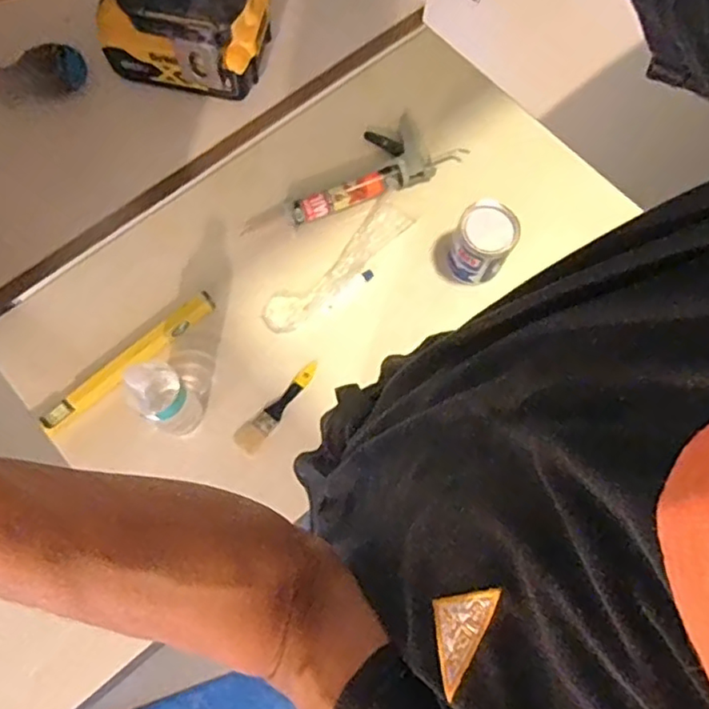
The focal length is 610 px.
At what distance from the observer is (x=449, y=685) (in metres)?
0.22

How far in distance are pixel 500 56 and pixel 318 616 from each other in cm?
41.2

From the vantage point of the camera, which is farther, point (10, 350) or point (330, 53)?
point (10, 350)

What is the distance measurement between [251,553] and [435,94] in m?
1.05

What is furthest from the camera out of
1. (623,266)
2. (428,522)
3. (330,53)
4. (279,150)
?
(279,150)

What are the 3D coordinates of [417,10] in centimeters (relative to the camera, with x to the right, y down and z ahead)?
(5.1, -28.1, 49.7)

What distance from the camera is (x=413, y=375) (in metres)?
0.44

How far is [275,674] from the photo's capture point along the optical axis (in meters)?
0.30

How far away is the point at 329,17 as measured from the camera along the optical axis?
533 mm

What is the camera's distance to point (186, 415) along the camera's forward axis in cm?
99.0

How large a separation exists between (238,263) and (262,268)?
4.6 cm

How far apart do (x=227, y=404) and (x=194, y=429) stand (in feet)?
0.22

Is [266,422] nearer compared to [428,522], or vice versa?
[428,522]

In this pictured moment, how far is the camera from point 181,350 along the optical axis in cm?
104.4

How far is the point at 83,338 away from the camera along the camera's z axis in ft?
3.73

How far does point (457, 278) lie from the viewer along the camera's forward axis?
3.591 ft

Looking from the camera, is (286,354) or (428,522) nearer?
(428,522)

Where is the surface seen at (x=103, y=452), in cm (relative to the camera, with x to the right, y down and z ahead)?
(-40.0, 15.6, 97.0)

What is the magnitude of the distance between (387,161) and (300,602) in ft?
3.24

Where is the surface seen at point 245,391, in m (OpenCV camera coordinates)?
(-0.190, 0.065, 1.056)

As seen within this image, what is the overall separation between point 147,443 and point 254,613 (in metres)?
0.77

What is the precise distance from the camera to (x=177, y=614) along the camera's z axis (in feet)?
0.82

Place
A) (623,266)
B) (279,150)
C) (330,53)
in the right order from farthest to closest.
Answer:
(279,150) > (330,53) > (623,266)
